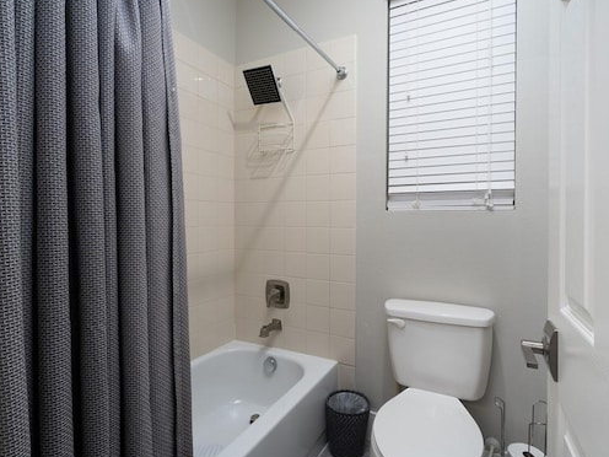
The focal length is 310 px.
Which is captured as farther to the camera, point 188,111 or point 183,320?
point 188,111

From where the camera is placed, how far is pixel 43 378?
52cm

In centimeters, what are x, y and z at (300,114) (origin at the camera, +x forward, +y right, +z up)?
(177, -2, 65)

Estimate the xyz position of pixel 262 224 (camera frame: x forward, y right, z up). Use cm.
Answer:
(190, -25, 3)

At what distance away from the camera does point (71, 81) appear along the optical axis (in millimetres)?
573

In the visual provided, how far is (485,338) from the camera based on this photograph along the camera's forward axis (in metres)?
1.26

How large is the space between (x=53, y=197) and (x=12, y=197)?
0.07 m

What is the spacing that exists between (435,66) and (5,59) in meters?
1.54

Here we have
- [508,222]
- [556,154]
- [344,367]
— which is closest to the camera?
[556,154]

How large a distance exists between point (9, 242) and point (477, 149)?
1.56 meters

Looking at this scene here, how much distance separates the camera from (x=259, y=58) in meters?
1.90

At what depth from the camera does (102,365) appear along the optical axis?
58 cm

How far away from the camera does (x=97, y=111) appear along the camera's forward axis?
1.93 ft

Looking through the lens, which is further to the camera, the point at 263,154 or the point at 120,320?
the point at 263,154

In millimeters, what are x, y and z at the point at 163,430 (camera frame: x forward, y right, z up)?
(717, -313, -453)

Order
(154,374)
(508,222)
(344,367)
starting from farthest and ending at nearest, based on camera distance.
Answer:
1. (344,367)
2. (508,222)
3. (154,374)

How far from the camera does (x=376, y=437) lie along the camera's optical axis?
105 centimetres

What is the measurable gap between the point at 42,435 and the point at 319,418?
4.20 feet

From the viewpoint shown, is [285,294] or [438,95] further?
[285,294]

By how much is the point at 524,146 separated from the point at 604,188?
43.0 inches

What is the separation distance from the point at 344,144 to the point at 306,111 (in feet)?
1.02

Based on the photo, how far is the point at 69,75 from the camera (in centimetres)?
58

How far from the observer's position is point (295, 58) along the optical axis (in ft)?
5.83
